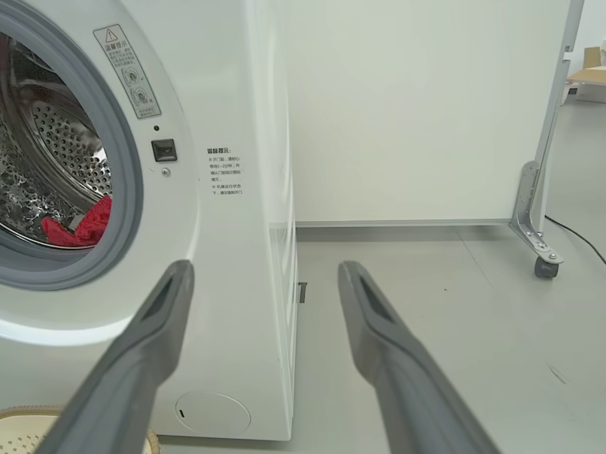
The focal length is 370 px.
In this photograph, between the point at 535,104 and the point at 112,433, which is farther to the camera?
the point at 535,104

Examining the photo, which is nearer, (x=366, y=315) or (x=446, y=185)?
(x=366, y=315)

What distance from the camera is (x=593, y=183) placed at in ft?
4.602

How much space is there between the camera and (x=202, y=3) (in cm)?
28.1

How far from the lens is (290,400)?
52.3cm

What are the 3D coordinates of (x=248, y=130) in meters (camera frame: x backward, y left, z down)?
(-0.322, 0.048, -0.083)

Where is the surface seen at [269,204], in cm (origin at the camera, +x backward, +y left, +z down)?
(-36.1, 3.4, -2.2)

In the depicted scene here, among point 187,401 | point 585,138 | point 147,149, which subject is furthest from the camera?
point 585,138

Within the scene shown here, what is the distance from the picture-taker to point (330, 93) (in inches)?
35.11

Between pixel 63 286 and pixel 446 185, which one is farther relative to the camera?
pixel 446 185

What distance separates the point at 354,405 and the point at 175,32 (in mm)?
573

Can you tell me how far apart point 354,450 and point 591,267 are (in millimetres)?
756

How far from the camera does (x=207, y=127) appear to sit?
1.044 ft

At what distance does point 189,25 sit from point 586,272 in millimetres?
1003

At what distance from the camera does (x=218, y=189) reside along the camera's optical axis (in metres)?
0.341

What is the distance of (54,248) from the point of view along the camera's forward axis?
1.533ft

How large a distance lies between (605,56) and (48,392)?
11.114ft

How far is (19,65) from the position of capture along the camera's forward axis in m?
0.662

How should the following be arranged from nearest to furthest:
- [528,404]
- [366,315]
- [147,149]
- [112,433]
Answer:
[112,433] < [366,315] < [147,149] < [528,404]

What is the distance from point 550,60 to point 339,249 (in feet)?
2.034

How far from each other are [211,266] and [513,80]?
82.0 centimetres

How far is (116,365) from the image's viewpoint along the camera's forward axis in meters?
0.067

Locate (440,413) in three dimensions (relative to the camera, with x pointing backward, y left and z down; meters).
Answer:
(-0.067, -0.025, 0.034)
